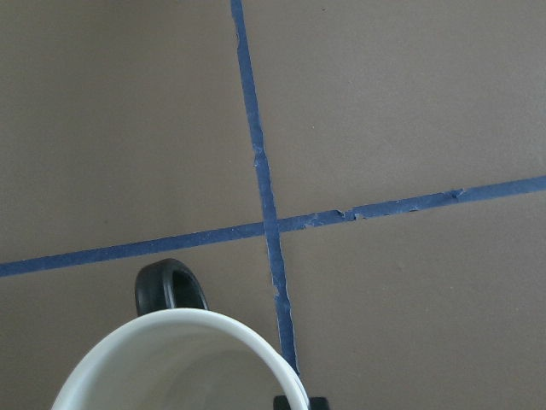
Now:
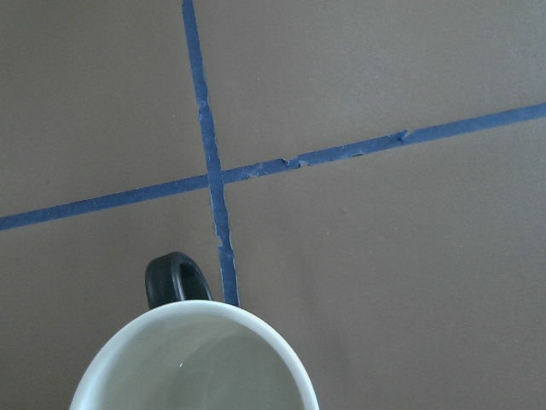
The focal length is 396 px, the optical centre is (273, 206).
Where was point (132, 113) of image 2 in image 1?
[189, 155]
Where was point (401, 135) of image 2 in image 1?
[456, 193]
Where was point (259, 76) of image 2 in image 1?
[315, 125]
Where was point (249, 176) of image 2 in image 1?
[305, 226]
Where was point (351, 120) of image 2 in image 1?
[405, 174]
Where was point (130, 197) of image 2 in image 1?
[187, 241]
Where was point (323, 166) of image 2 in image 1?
[379, 219]
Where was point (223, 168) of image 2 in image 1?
[278, 217]
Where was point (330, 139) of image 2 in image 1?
[385, 193]
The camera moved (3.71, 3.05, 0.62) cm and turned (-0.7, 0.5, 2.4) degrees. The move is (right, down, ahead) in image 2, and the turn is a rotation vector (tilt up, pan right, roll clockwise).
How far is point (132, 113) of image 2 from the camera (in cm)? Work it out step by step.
Match in image 1: (189, 155)
Lens distortion: small
With the camera's turn undone = (189, 155) rotated by (0.7, -0.5, -2.4) degrees = (183, 154)
Disparity in x = 183 − 132 = 51 px
Pixels from centre = 183 − 273 = -90 px
Depth = (focal length × move right − pixels from centre × move ahead) / disparity = (396 × 3.71 − (-90) × 0.62) / 51 = (1469.16 − (-55.8)) / 51 = 1524.96 / 51 = 29.9 cm
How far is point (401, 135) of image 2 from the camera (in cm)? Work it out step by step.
Match in image 1: (456, 193)
Lens distortion: small
With the camera's turn undone = (456, 193) rotated by (0.7, -0.5, -2.4) degrees = (451, 181)
Disparity in x = 451 − 401 = 50 px
Pixels from centre = 451 − 273 = 178 px
Depth = (focal length × move right − pixels from centre × move ahead) / disparity = (396 × 3.71 − 178 × 0.62) / 50 = (1469.16 − 110.36) / 50 = 1358.8 / 50 = 27.2 cm
